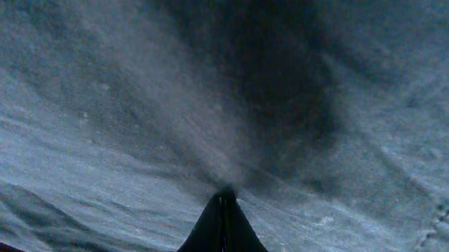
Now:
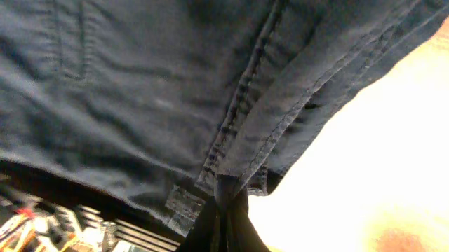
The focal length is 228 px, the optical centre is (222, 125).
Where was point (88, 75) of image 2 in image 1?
out of view
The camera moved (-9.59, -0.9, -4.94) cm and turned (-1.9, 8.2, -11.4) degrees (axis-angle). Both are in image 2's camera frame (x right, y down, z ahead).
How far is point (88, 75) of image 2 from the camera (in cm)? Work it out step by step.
Match in image 1: out of view, so can't triangulate
Depth by eye ≈ 14.5 cm
